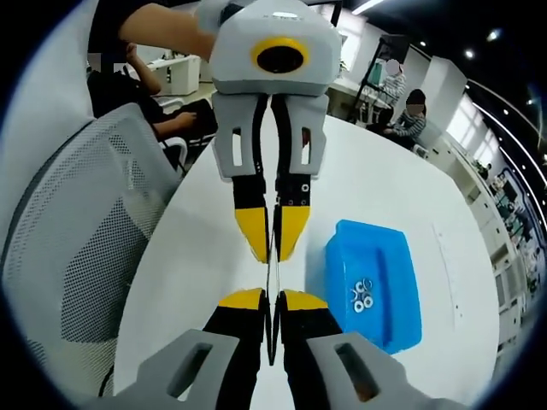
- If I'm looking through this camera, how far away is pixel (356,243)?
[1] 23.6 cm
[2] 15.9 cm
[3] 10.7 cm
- 1
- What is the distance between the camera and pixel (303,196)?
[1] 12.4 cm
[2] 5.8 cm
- 1
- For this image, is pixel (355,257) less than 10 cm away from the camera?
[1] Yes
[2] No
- 2
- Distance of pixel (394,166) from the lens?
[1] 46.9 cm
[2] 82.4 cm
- 1
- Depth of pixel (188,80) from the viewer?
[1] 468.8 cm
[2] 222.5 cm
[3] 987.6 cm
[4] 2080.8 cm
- 2
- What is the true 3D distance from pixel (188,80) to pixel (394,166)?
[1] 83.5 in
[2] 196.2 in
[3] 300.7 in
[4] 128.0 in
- 4
